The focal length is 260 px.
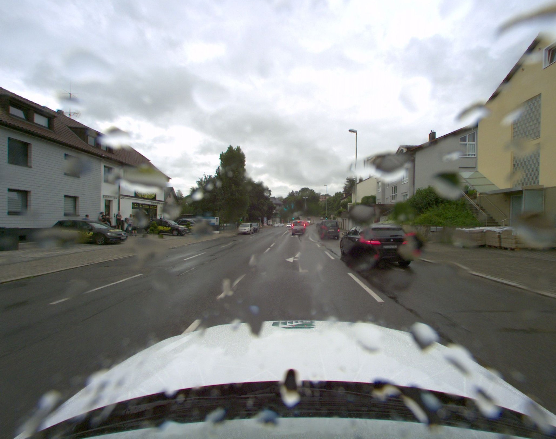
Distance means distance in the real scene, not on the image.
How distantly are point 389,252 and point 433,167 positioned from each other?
1048 inches

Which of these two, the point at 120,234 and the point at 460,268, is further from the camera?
the point at 120,234

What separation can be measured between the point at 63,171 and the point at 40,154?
1.74m

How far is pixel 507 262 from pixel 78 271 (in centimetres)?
1459

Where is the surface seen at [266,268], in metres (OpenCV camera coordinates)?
(-0.37, 1.62, 8.78)

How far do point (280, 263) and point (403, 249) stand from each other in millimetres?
4396

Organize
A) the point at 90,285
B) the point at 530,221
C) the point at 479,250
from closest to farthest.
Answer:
1. the point at 90,285
2. the point at 479,250
3. the point at 530,221

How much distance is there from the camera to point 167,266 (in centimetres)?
985

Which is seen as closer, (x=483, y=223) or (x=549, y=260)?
(x=549, y=260)

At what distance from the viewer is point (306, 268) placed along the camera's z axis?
8.61 metres

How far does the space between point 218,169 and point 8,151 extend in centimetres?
3130

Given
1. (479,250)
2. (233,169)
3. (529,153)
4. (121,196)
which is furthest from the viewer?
(233,169)

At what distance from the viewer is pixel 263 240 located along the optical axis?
74.7 ft

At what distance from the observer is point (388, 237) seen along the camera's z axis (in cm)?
815

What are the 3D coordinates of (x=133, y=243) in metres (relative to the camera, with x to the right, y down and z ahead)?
(-9.29, 1.58, 17.40)

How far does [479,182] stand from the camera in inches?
699

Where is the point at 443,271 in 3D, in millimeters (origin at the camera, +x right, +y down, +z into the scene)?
(5051, 1558, 7724)

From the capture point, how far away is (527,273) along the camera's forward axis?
6943 millimetres

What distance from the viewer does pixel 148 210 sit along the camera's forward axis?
106 feet

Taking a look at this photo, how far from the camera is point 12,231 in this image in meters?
13.0

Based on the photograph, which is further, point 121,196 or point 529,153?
point 121,196

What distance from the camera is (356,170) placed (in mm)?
24753

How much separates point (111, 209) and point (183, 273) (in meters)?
19.5
